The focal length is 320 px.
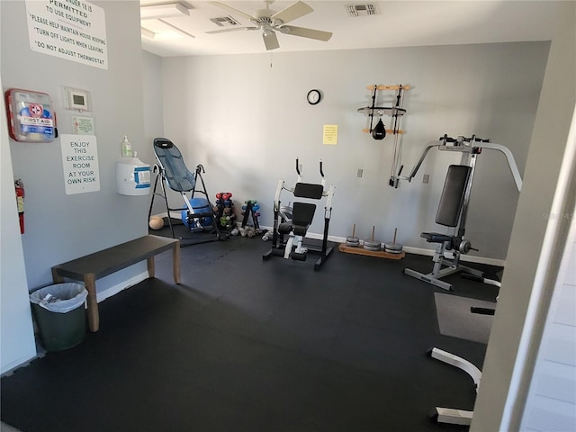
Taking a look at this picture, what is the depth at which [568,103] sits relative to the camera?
83 centimetres

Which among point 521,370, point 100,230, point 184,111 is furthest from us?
point 184,111

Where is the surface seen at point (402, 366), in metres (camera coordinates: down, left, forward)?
(1.02, -0.77, 2.14)

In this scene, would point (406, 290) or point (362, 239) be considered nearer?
point (406, 290)

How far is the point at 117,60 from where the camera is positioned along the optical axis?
2680 millimetres

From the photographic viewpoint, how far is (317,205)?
5.02 m

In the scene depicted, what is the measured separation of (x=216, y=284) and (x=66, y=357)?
55.4 inches

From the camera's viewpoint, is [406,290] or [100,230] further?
[406,290]

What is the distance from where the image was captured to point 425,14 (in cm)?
316

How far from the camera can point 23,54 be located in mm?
2002

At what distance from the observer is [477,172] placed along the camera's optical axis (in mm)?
4172

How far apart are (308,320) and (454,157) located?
10.0ft

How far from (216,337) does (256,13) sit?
2.90 meters

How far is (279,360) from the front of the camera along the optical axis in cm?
215

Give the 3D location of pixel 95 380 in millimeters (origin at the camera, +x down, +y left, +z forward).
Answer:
(971, 1136, 1877)

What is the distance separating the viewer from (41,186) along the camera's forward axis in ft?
7.23

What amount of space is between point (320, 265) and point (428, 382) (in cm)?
202

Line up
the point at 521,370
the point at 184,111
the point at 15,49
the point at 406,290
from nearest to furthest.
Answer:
the point at 521,370, the point at 15,49, the point at 406,290, the point at 184,111

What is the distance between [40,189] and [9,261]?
60cm

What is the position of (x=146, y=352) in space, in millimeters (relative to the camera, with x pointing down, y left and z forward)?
(925, 961, 2152)

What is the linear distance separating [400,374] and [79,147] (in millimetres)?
2818

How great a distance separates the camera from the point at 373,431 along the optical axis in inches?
64.4

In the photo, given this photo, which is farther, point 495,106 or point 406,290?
point 495,106
